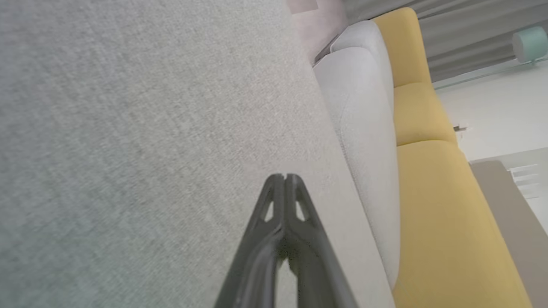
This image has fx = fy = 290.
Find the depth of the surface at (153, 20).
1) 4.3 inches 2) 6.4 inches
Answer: 2)
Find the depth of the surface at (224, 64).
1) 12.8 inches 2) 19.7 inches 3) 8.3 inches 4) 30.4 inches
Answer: 3)
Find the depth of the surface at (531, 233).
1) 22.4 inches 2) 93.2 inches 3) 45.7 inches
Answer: 3)
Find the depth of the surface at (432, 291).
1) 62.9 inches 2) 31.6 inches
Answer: 2)
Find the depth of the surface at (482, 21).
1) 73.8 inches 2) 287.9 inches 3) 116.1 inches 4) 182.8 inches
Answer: 3)
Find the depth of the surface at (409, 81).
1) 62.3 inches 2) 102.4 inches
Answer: 2)
